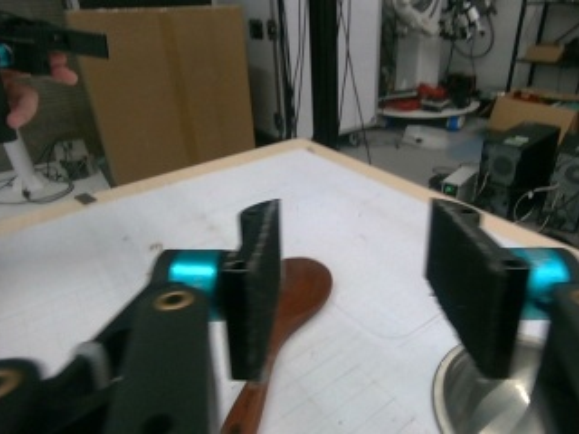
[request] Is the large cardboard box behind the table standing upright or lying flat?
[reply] The large cardboard box is standing upright.
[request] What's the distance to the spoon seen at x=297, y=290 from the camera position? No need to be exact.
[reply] About 0.4 m from the camera.
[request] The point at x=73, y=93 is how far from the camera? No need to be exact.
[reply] 2.4 m from the camera.
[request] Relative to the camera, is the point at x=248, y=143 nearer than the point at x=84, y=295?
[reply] no
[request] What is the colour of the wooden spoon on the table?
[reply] The wooden spoon is reddish-brown.
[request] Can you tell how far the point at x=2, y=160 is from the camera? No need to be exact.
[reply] Roughly 2.5 m from the viewpoint.
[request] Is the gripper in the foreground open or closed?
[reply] The gripper is open.
